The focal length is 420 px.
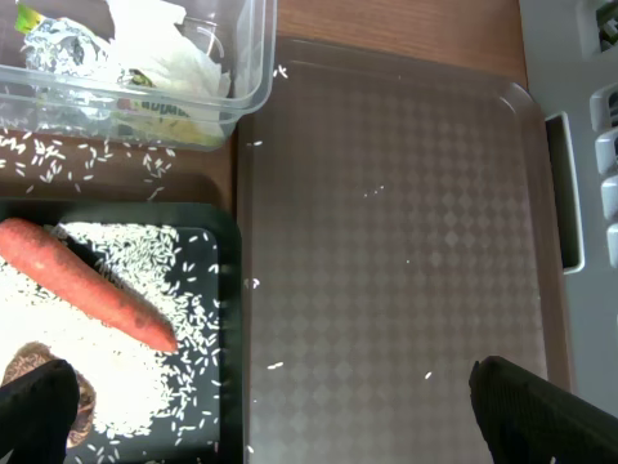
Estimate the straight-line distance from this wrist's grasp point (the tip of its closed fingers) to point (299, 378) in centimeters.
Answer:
22.9

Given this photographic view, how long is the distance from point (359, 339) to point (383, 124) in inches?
7.31

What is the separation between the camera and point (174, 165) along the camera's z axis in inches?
12.10

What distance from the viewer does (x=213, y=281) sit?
301mm

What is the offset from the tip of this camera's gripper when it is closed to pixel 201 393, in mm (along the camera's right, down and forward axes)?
(-67, 79, 190)

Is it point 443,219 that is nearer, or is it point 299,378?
point 299,378

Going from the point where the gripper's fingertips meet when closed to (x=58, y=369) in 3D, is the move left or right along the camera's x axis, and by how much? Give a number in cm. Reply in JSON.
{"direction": "left", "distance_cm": 4.5}

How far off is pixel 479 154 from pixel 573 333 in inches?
7.09

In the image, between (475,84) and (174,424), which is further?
(475,84)

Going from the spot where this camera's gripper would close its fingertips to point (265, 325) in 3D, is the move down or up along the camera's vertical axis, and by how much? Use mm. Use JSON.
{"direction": "down", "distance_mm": 35}

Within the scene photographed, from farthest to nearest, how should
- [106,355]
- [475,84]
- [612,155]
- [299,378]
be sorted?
[475,84] > [612,155] > [299,378] > [106,355]

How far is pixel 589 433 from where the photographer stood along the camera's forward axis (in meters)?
0.066

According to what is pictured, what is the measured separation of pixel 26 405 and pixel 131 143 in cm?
26.0

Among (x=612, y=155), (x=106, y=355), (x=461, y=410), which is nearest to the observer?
(x=106, y=355)

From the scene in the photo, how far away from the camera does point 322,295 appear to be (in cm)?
32.8

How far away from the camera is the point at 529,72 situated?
17.58 inches

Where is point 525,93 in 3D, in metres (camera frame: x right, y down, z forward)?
(0.211, -0.135, 0.423)

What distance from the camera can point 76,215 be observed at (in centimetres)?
26.6

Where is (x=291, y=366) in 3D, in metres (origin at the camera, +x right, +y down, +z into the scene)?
(-0.014, 0.100, 0.310)

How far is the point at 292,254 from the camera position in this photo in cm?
32.6

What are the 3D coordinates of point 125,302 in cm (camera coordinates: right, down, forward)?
(-11.9, 4.6, 26.2)

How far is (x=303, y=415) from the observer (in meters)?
0.307

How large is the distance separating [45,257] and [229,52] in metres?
0.206

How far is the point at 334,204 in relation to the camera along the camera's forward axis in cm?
34.5

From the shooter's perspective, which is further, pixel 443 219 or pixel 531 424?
pixel 443 219

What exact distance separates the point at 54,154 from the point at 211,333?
16.9 cm

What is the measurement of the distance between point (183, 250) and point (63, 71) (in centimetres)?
14.0
